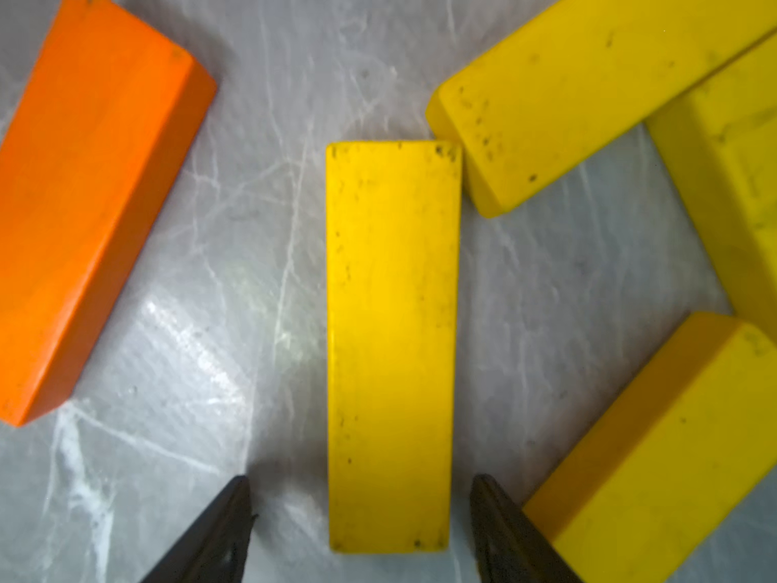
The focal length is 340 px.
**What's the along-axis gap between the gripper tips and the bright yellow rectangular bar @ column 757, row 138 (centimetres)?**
2.0 cm.

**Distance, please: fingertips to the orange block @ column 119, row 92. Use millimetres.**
108 mm.

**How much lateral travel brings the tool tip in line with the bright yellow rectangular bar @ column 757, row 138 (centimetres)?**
8.6 cm to the right.

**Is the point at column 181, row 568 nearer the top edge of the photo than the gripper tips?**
No.

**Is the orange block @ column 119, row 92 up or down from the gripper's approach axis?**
Up.

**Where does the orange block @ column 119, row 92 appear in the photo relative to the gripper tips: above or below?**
Above.

